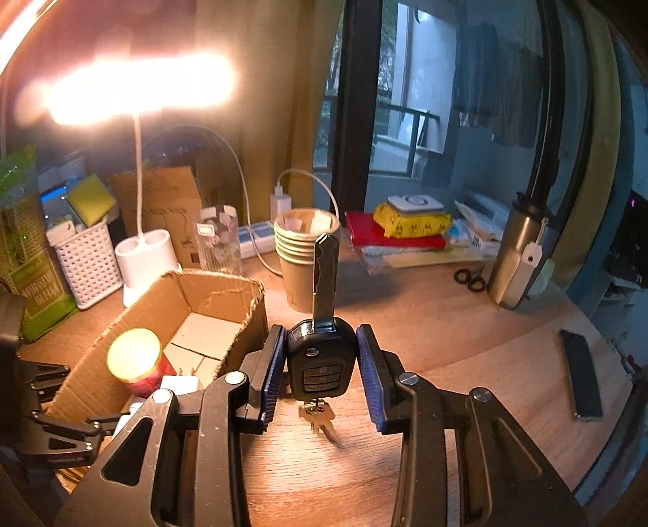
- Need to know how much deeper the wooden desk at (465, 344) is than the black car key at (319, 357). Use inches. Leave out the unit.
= 6.2
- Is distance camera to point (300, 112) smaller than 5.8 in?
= Nope.
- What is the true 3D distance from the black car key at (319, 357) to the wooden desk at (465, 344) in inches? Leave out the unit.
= 9.7
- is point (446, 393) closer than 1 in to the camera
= Nope.
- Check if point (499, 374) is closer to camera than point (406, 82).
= Yep.
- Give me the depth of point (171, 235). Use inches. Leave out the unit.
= 13.2
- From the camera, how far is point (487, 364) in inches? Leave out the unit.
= 9.2
